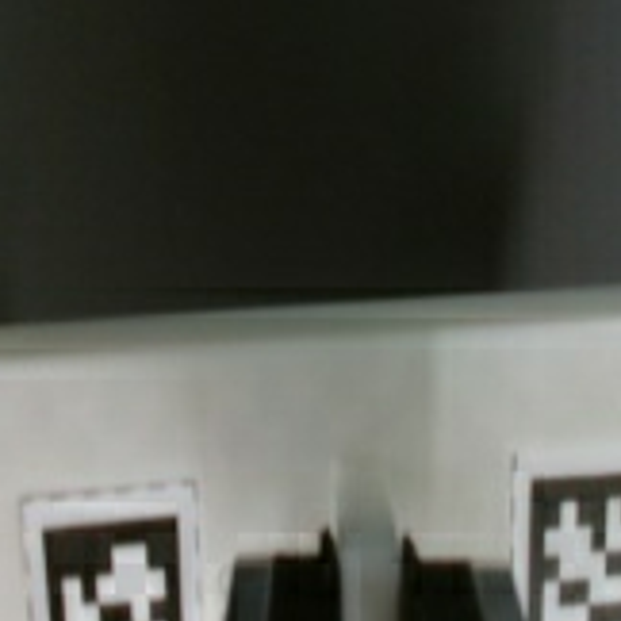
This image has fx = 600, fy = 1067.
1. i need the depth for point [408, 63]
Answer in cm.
14.1 centimetres.
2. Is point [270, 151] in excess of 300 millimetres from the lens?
Nope.
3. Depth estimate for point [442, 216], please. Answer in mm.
147 millimetres.
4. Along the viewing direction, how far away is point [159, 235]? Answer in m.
0.155 metres.
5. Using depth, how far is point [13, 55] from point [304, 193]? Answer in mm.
73 millimetres.
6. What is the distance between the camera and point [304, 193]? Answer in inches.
5.9 inches.
